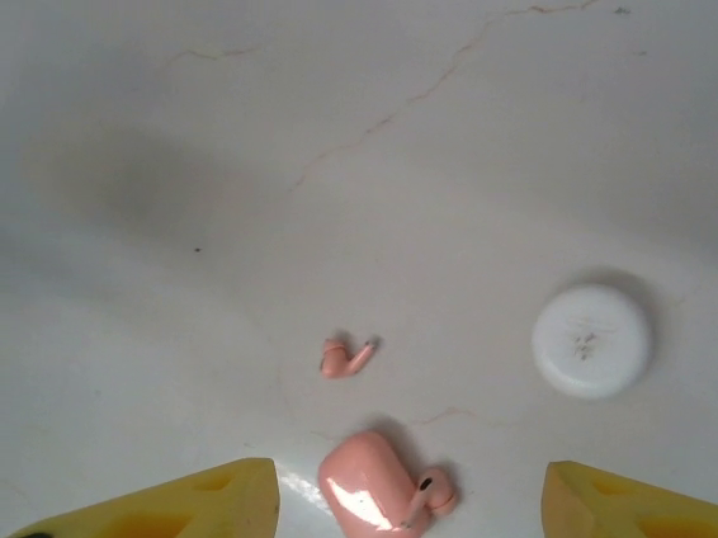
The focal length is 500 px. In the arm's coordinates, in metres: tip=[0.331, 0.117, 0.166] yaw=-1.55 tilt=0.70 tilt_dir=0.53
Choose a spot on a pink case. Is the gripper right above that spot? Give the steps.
Pink case: at (369, 499)
Where the gripper would land: (530, 415)
Error right in the picture ≈ -0.074 m
Error up in the picture ≈ -0.041 m
Picture right, in the arm's axes = (cos(yaw), sin(yaw)) = (cos(-1.55), sin(-1.55)) = (0.021, -1.000)
Picture up, in the arm's axes = (-sin(yaw), cos(yaw)) = (1.000, 0.021)
Move = error right × picture right + error up × picture up = -0.074 × (0.021, -1.000) + (-0.041) × (1.000, 0.021) = (-0.043, 0.073) m
New position = tip + move = (0.331, 0.117) + (-0.043, 0.073) = (0.288, 0.190) m
Distance to move = √((-0.043)² + 0.073²) = 0.085 m
Lined up (within 0.02 m)? 0.085 ≥ 0.02, so no
